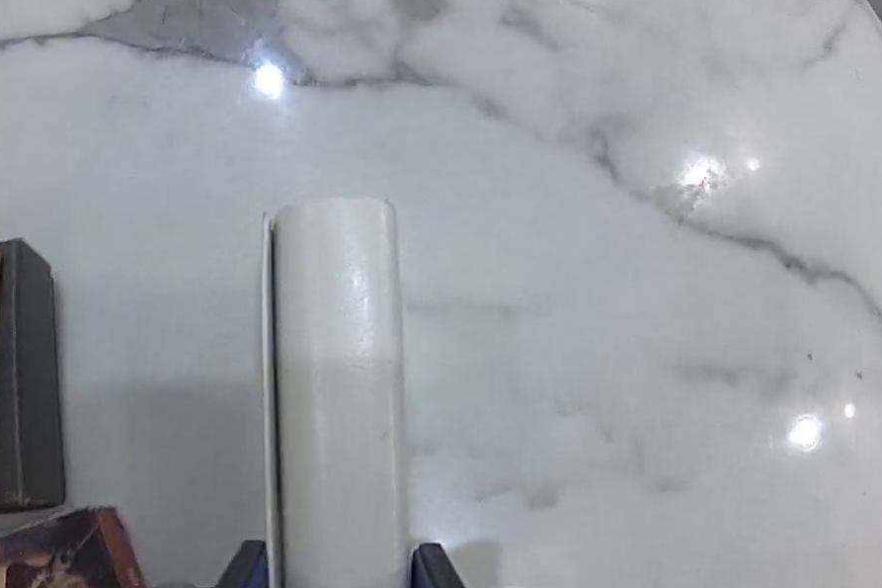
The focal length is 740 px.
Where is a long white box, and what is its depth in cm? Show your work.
Pixel: (340, 410)
Edges: (269, 473), (406, 469)
Size in pixels = sqrt((406 - 269)^2 + (473 - 469)^2) = 137 px
Real size: about 2.5 cm
Depth = focal length * real size / size in pixels = 740 * 2.5 / 137 = 13.5 cm
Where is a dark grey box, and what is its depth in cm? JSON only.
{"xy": [27, 391], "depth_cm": 18.3}
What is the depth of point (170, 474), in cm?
20.7
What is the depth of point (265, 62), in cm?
23.2
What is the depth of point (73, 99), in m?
0.230
